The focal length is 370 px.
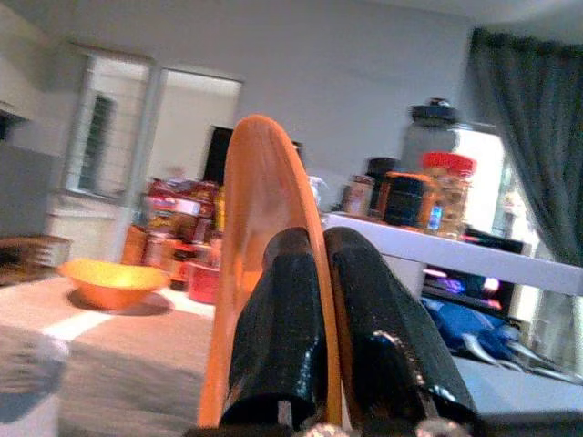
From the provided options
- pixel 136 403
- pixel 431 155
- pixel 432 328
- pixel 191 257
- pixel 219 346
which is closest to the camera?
pixel 432 328

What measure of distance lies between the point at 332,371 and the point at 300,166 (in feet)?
0.195

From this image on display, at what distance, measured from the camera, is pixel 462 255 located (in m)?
0.470

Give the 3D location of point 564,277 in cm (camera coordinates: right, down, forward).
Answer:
(33.9, 7.8, 45.6)

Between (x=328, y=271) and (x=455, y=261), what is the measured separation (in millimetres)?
447

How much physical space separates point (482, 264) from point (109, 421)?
0.540 metres

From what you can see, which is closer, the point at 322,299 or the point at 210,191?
the point at 322,299

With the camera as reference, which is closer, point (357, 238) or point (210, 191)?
point (357, 238)

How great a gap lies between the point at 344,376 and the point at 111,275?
80.2 centimetres

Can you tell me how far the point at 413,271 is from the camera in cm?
47.7

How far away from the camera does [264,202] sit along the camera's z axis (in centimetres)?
16.6

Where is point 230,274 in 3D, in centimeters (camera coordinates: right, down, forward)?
(-3.6, 3.5, 21.5)

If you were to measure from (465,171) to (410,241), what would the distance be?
0.282 m

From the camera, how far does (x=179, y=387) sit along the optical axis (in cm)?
49.4

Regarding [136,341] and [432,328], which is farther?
[136,341]

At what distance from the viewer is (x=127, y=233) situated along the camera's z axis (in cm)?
97.3

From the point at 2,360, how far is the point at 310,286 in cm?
63.4

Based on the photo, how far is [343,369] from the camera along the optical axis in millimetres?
66

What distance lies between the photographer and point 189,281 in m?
0.839

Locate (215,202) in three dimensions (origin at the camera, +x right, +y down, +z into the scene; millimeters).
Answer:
(-200, -32, 960)

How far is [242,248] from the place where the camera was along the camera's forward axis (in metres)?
0.202

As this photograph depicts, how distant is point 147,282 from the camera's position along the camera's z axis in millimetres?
761

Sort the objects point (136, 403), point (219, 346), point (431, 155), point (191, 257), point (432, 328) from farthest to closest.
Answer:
point (191, 257), point (431, 155), point (136, 403), point (219, 346), point (432, 328)
